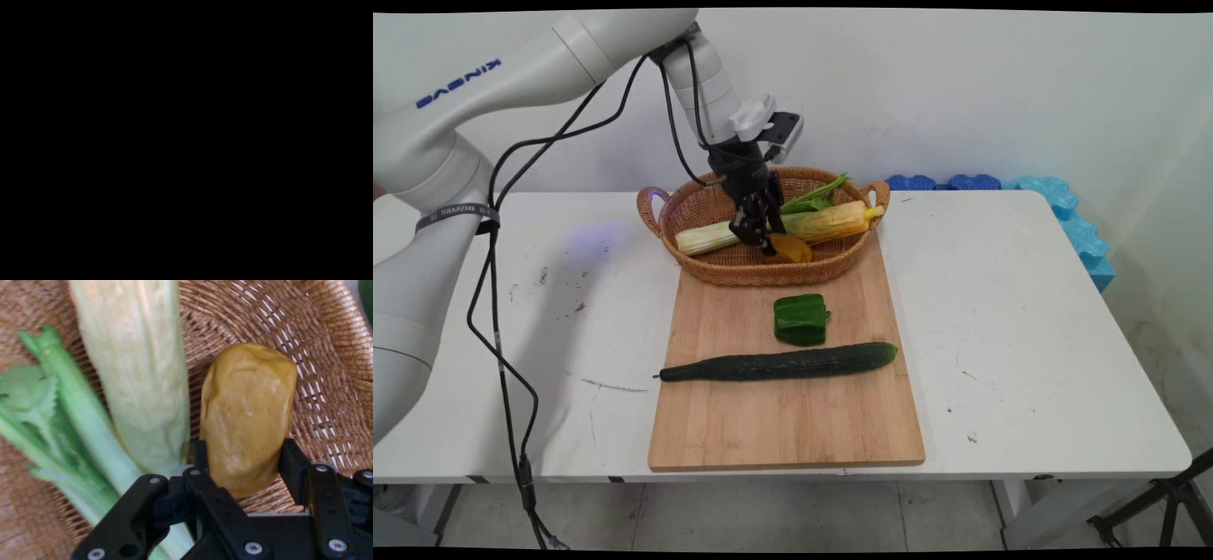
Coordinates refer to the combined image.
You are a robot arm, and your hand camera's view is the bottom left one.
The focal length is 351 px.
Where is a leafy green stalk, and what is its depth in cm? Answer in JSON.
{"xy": [57, 420], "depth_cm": 21.4}
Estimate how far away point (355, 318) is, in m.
0.17
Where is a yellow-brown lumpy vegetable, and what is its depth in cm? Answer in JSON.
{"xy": [247, 414], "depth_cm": 18.7}
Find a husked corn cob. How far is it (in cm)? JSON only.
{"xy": [140, 378], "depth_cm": 18.3}
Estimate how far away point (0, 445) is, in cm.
25.0
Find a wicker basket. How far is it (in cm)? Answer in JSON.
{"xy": [326, 350], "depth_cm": 19.9}
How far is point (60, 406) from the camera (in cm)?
21.9
